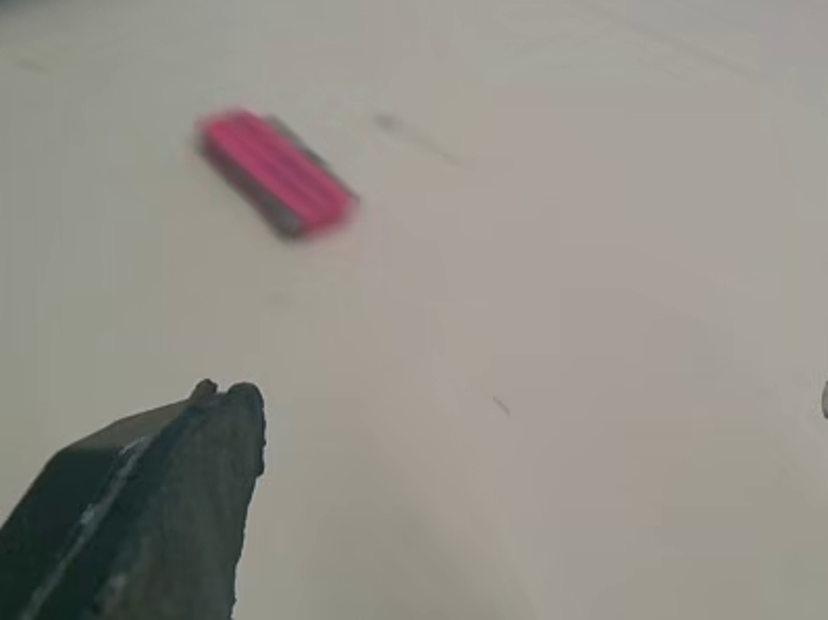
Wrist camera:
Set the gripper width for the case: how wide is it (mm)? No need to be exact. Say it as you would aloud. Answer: Twenty-one millimetres
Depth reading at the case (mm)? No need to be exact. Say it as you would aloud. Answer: Two hundred twelve millimetres
